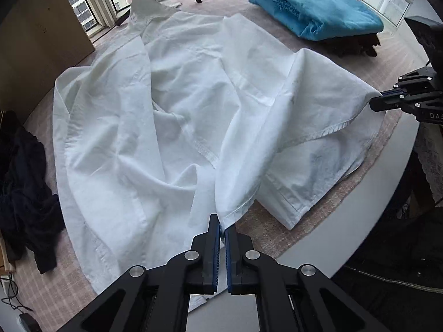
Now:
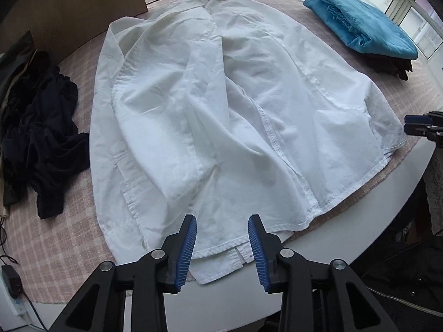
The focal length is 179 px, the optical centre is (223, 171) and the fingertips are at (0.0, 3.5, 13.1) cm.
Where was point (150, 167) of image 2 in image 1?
[98, 232]
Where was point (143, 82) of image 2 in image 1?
[87, 143]
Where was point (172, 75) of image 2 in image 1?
[109, 130]
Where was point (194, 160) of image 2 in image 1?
[138, 214]
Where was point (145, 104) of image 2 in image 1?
[91, 166]
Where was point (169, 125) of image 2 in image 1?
[115, 182]
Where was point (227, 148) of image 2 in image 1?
[166, 194]
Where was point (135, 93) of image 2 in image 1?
[81, 156]
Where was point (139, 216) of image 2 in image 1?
[110, 268]
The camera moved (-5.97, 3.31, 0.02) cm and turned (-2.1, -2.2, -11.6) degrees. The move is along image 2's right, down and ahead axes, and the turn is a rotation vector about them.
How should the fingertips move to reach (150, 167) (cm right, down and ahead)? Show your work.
In image 1: (98, 232)
Lens distortion: too large to triangulate
Estimated depth ≈ 15.9 cm
Right of the camera ≈ -6.9 cm
Down from the camera ≈ -0.4 cm
Offset = (right, down, depth) - fingertips = (-6.9, -0.4, 15.9) - (0.0, 3.5, 13.1) = (-6.9, -3.9, 2.8) cm
Would closing now pinch that exact spot? no
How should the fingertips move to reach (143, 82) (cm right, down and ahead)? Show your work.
In image 1: (87, 143)
Lens distortion: too large to triangulate
Estimated depth ≈ 18.6 cm
Right of the camera ≈ -9.9 cm
Down from the camera ≈ -11.0 cm
Offset = (right, down, depth) - fingertips = (-9.9, -11.0, 18.6) - (0.0, 3.5, 13.1) = (-9.9, -14.5, 5.5) cm
Would closing now pinch that exact spot? no
